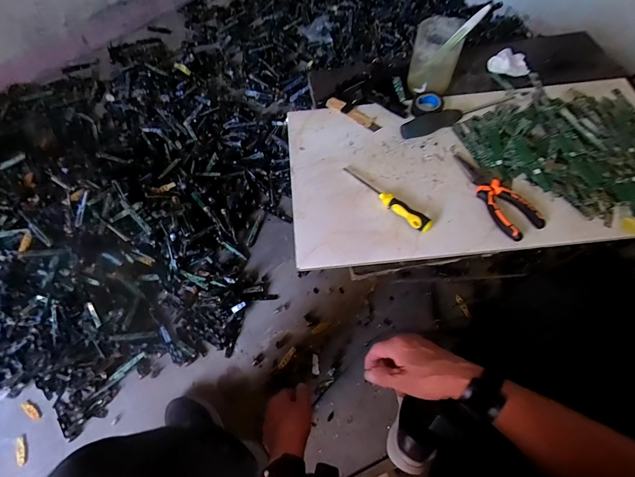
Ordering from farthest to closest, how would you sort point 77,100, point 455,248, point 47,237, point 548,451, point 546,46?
point 77,100
point 47,237
point 546,46
point 455,248
point 548,451

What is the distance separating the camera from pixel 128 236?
0.86 metres

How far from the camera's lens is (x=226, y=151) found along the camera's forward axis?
1.04m

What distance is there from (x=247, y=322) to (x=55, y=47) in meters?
1.19

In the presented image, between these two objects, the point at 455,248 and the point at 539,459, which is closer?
the point at 539,459

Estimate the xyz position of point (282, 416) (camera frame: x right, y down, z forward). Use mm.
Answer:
(-49, 245, 463)

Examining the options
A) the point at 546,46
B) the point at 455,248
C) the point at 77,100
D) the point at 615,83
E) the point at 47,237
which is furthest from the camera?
the point at 77,100

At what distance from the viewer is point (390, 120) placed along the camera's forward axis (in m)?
0.57

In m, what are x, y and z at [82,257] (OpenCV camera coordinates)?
(-0.574, 0.047, 0.821)

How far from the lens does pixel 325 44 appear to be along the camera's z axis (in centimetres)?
124.8

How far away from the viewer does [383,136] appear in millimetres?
557

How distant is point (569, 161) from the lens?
47.9cm

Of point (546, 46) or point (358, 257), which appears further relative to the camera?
point (546, 46)

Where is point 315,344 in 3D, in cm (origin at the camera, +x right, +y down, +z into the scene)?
(-0.5, 26.4, 83.6)

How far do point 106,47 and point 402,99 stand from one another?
1250mm

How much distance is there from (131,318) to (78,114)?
30.19 inches

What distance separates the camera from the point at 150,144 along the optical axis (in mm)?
1040

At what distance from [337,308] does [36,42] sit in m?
1.34

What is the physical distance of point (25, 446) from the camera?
0.75 meters

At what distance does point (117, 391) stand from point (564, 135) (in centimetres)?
103.0

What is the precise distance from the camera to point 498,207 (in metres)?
0.47

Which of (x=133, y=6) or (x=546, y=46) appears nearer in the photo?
(x=546, y=46)

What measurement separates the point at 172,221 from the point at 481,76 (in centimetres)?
76.3
